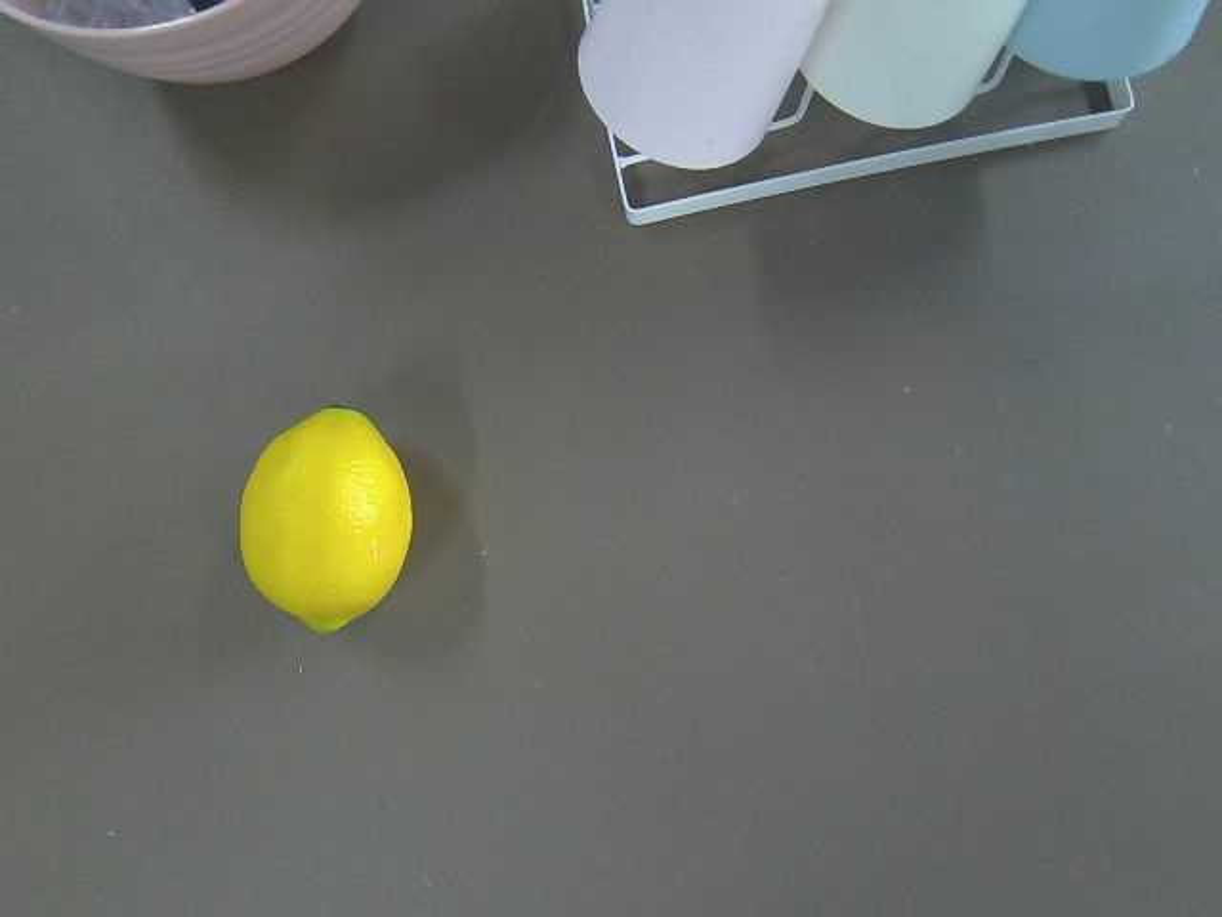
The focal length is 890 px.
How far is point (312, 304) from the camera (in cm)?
41.9
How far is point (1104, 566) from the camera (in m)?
0.374
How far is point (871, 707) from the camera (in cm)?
37.3
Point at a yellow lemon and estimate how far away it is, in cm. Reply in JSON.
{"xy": [325, 497], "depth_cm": 34.2}
